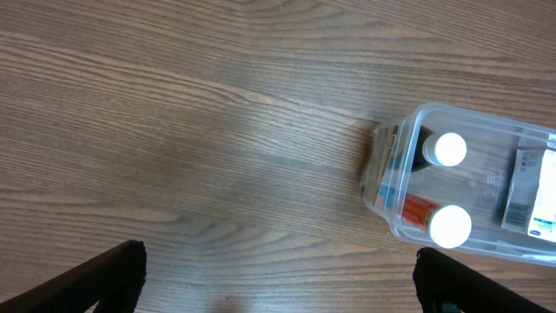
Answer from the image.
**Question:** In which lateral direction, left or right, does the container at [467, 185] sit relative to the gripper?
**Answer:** right

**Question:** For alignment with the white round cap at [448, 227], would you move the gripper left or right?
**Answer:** right

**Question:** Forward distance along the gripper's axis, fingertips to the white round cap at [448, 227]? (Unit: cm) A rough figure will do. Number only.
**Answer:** 10

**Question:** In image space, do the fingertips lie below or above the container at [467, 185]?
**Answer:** below

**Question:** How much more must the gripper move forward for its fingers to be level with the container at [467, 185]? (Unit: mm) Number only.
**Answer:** 249

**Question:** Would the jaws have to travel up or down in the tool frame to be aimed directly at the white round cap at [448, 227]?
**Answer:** down

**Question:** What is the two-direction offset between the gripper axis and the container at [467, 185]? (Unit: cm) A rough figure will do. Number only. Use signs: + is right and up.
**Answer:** 25, -13

